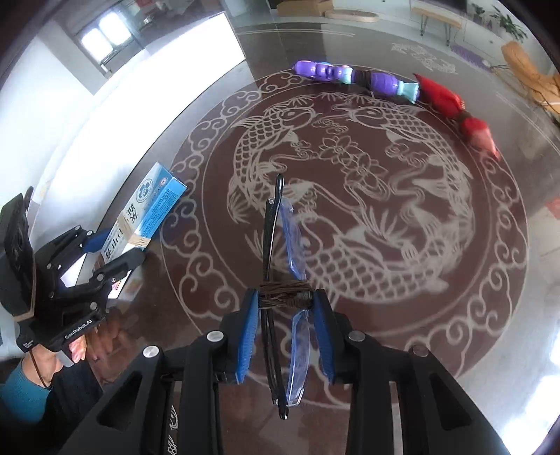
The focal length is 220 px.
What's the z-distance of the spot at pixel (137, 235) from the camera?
16.4 centimetres
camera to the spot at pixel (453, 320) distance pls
10.2 centimetres
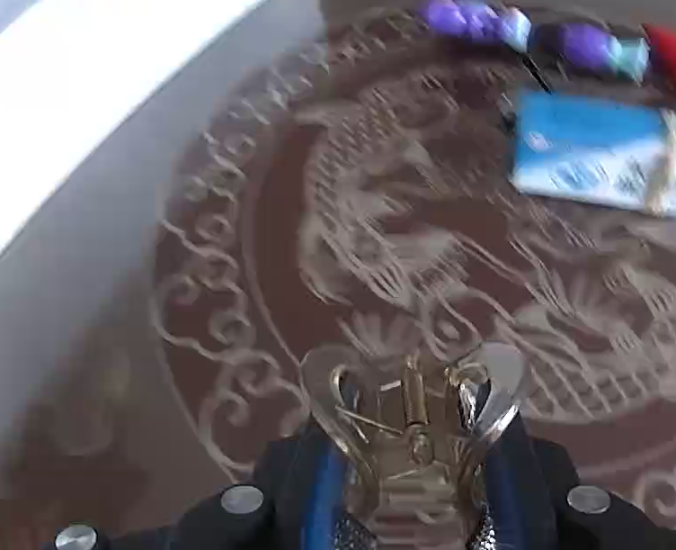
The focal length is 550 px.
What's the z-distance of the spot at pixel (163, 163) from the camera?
30.4 centimetres
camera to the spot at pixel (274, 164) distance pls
28.3 centimetres
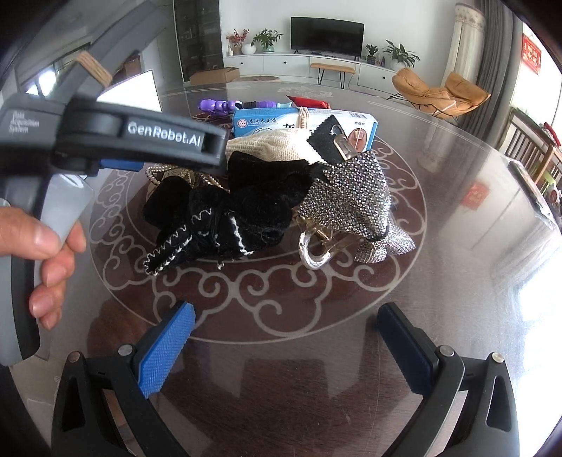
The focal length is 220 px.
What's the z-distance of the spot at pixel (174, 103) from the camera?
36.1 centimetres
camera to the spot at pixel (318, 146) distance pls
9.6 centimetres
